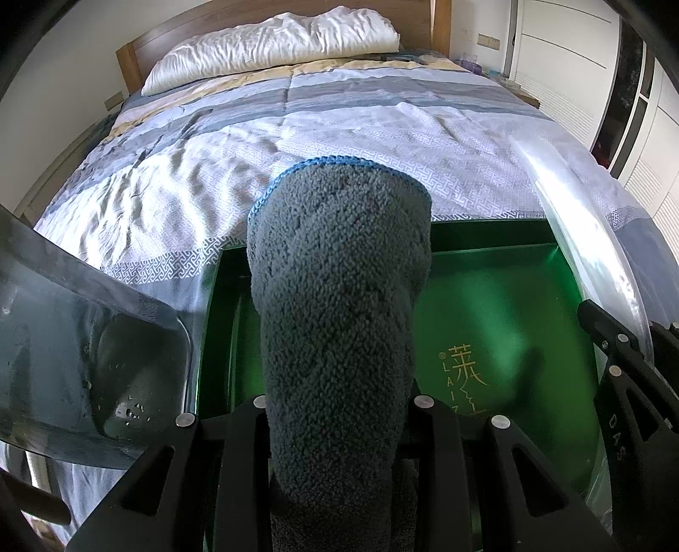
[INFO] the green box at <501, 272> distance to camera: 174 millimeters
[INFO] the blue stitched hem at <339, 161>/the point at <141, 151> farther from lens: the point at <141, 151>
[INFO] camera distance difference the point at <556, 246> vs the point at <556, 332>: 40 millimeters
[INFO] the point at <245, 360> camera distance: 151 millimeters
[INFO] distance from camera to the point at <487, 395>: 130 millimeters
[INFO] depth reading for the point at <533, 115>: 398 millimeters
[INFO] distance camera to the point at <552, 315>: 151 millimeters
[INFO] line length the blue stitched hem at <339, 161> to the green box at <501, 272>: 159 millimeters
